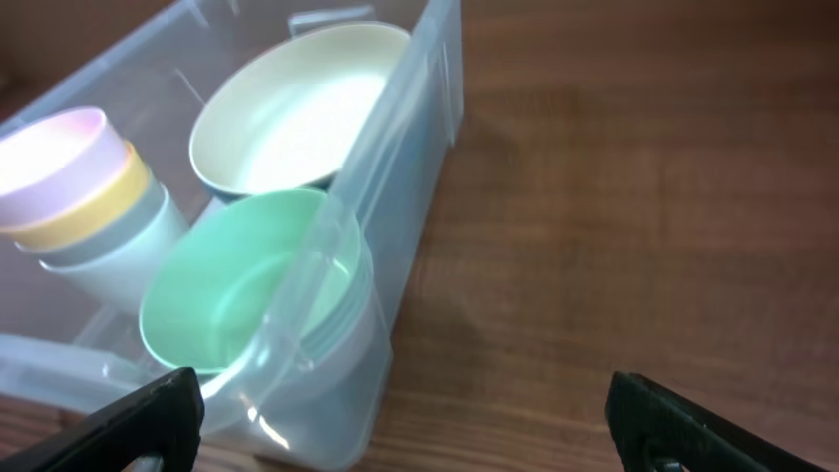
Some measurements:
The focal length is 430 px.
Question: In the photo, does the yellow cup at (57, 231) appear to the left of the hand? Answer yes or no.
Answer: yes

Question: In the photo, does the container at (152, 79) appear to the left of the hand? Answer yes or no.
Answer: yes

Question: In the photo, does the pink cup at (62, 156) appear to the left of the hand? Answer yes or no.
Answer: yes

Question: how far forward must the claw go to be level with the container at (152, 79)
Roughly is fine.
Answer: around 311 mm

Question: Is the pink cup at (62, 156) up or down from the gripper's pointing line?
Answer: up

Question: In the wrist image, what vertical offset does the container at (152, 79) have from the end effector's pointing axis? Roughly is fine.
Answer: up: 42 mm

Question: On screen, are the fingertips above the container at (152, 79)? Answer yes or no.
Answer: no

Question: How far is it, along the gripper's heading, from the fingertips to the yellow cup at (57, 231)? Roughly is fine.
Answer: around 115 mm

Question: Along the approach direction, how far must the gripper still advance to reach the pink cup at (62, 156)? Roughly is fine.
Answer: around 129 mm

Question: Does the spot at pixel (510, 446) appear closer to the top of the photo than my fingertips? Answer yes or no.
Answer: no

